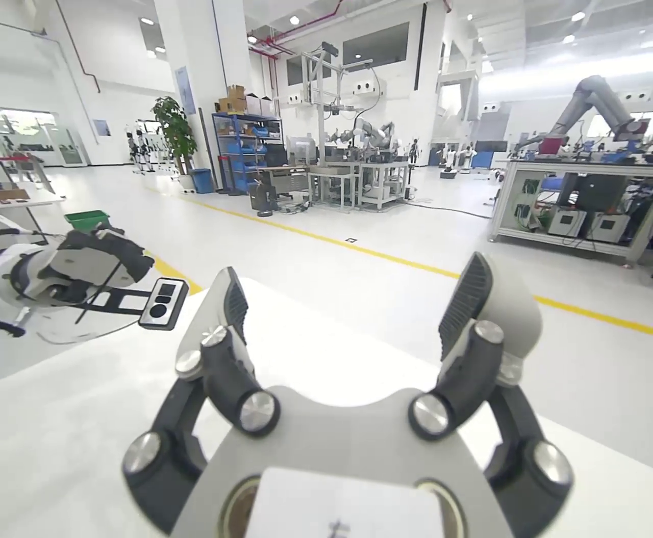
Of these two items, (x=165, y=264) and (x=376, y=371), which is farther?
(x=165, y=264)

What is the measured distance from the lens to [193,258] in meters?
2.362

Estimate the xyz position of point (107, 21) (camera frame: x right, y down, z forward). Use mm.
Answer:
(-5062, -4897, 4738)

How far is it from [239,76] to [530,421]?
6241 mm

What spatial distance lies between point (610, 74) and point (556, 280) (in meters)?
5.460

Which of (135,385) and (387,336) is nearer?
(135,385)

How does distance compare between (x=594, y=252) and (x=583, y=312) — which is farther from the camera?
(x=594, y=252)

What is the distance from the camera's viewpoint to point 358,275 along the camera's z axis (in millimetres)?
2135

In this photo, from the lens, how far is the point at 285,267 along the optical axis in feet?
7.414

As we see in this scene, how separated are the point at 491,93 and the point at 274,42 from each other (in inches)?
216.94

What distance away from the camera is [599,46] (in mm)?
4370

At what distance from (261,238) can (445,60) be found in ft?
19.390

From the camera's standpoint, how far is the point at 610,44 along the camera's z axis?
428.4 cm

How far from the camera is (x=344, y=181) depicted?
155.96 inches

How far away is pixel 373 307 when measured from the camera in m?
1.722

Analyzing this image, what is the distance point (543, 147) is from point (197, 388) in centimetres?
353.0

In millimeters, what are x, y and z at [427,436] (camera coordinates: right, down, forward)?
(19, 42, 52)

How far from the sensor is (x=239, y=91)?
440.0 cm

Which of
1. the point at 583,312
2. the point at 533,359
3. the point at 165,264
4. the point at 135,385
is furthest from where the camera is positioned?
the point at 165,264

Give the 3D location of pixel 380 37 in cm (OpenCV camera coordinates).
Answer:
(83.0, -522.6, 552.4)

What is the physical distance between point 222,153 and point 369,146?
3137 mm

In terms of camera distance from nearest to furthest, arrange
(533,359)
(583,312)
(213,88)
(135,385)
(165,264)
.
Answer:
(135,385) → (533,359) → (583,312) → (165,264) → (213,88)

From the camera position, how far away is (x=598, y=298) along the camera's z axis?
5.923 ft
